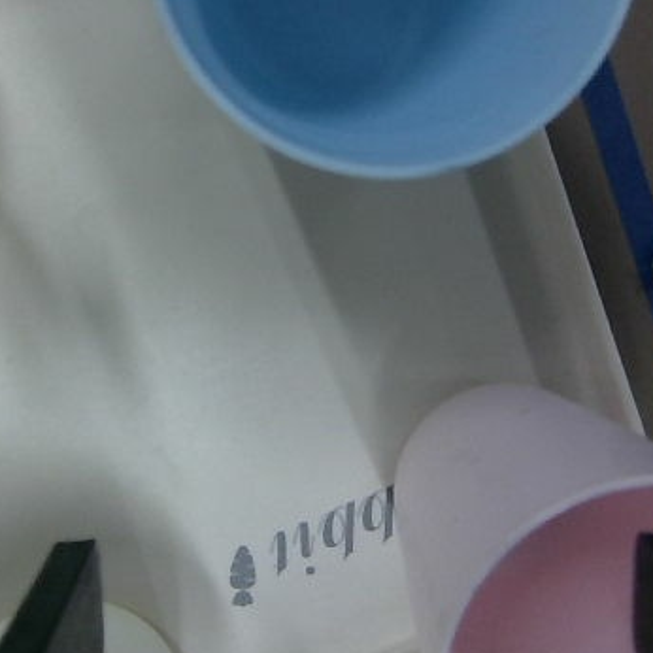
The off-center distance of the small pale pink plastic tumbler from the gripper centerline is 0.031 m right.
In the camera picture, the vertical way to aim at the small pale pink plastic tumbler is up.
